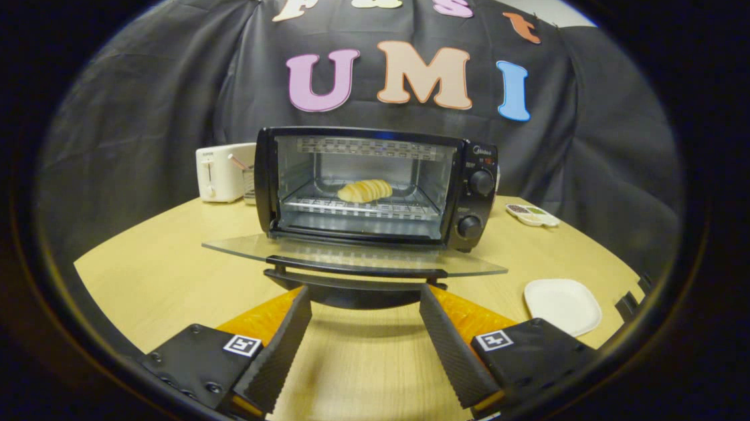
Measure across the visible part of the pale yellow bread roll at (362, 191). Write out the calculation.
Real size ≈ 9.3 cm
Edge pixels: (338, 195), (390, 187)
Size in pixels = √((390 - 338)² + (195 - 187)²) = 53 px
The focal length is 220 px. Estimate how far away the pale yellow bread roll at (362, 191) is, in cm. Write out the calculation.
Depth = focal length · real size / size in pixels = 220 · 9.3 / 53 = 38.6 cm
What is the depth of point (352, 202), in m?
0.374
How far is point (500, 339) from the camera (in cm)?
6.0
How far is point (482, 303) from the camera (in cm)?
21.8
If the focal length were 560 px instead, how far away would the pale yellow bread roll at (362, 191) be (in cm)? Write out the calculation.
Depth = focal length · real size / size in pixels = 560 · 9.3 / 53 = 98.3 cm
